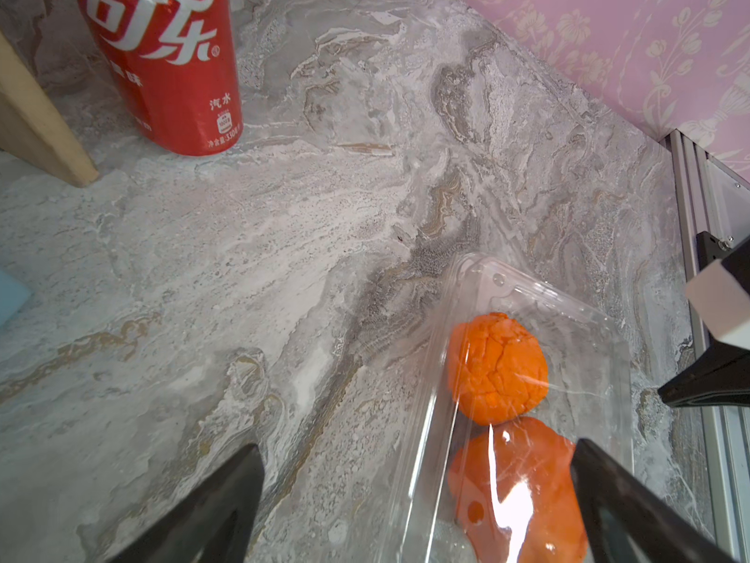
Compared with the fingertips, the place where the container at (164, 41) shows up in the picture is higher.
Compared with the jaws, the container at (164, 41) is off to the left.
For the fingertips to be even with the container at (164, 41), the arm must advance 12.4 centimeters.
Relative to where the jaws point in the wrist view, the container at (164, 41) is 11.4 centimeters up.
